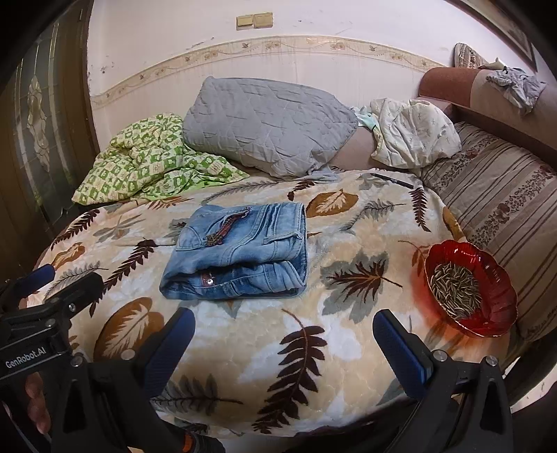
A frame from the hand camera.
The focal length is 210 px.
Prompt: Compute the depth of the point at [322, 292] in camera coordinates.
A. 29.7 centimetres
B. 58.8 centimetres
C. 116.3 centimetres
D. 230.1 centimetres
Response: A.

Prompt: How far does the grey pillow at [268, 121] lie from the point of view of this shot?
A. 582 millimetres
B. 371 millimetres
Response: A.

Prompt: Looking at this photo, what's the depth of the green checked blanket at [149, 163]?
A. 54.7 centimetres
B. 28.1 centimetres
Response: A.

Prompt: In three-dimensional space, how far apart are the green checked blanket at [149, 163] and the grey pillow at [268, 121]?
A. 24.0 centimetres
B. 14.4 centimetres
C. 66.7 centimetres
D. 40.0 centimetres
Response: D.

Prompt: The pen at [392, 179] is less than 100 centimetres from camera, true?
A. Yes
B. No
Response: A.

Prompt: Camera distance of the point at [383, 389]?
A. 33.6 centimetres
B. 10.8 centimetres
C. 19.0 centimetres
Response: C.

